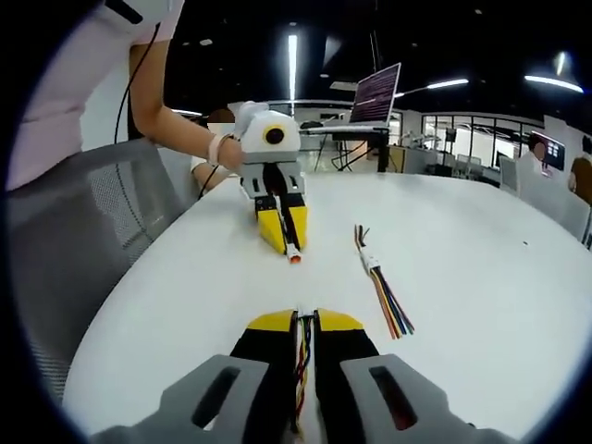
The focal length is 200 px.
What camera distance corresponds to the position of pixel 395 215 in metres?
0.28

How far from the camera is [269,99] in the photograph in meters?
5.00

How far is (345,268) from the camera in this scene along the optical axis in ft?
0.57

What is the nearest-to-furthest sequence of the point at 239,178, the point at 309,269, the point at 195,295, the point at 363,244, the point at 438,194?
the point at 195,295 → the point at 309,269 → the point at 363,244 → the point at 438,194 → the point at 239,178

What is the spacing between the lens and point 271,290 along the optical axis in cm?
15.1

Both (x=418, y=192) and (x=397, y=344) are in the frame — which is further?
(x=418, y=192)

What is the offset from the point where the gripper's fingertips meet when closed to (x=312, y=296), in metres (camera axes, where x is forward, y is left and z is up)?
(0.018, 0.004, -0.001)

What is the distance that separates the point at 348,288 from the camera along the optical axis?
0.15 m

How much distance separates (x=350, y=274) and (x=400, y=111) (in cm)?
646.0

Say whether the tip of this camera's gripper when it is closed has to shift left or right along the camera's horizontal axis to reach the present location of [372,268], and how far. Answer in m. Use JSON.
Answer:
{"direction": "right", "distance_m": 0.050}

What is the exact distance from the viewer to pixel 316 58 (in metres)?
2.90

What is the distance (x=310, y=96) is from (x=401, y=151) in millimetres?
3157

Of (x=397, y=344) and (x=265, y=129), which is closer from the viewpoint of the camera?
(x=397, y=344)

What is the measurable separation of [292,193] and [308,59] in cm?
430.4

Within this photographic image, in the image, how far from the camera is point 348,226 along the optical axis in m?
0.26

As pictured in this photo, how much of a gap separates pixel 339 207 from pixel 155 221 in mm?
303

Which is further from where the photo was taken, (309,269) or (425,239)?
(425,239)

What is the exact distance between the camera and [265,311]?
13.2 cm

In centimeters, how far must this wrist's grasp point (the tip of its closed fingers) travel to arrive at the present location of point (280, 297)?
3.3

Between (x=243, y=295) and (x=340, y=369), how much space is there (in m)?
0.11

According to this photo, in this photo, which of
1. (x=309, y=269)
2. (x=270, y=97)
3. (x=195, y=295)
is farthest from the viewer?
(x=270, y=97)

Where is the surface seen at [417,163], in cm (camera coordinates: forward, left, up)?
(416.7, -291.7, 157.0)

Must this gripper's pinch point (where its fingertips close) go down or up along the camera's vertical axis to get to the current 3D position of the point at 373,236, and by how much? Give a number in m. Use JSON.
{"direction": "up", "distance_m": 0.042}

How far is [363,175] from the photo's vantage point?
579 millimetres

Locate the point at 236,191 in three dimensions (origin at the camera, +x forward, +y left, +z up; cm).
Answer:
(43.7, 15.6, 8.0)

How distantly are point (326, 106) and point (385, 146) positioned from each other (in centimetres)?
555.3

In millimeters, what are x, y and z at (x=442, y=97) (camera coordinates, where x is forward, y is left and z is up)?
(3549, -3962, 3613)
